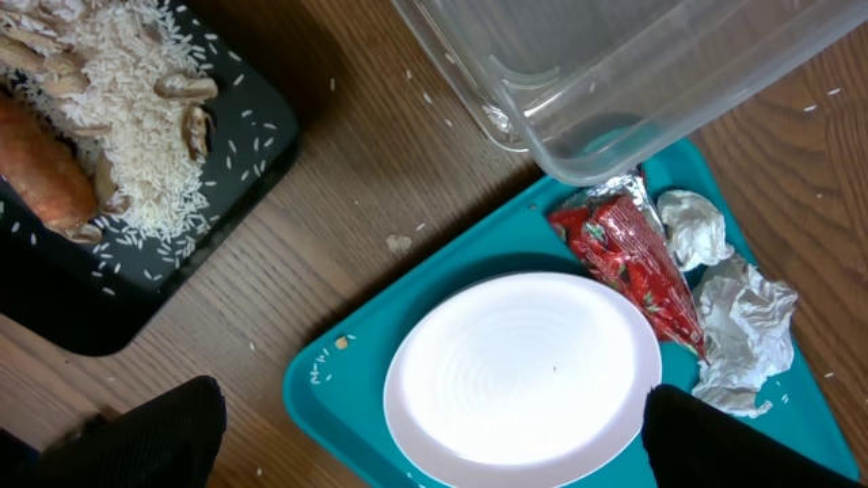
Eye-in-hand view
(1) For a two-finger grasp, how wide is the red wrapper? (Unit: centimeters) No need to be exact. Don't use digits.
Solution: three centimetres
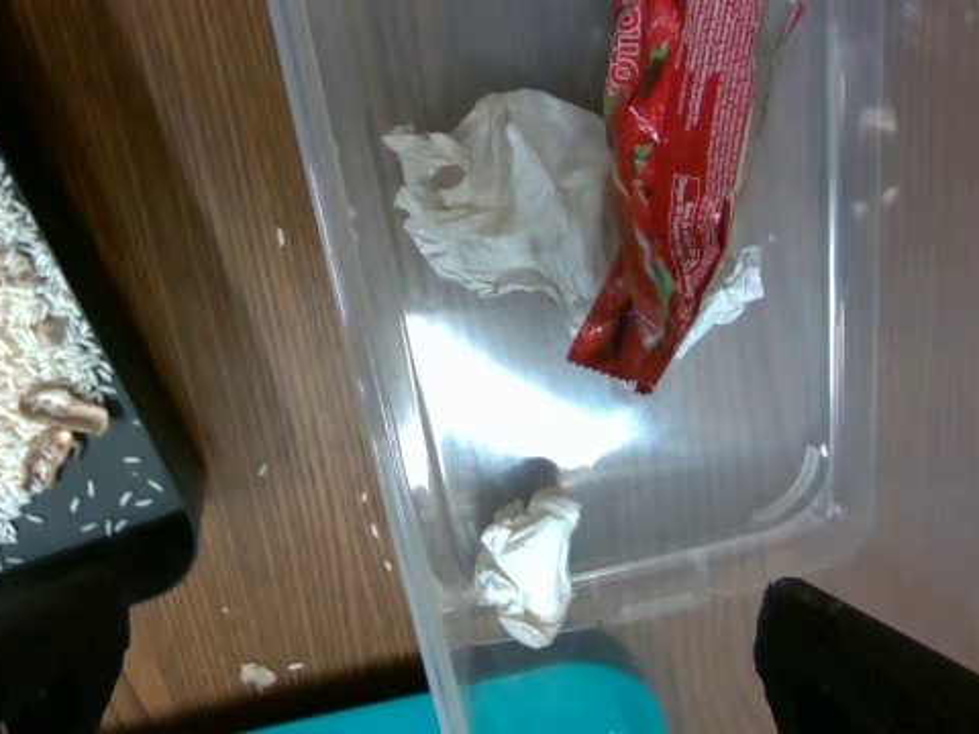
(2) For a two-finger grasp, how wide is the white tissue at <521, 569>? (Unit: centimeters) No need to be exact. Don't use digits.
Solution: three centimetres
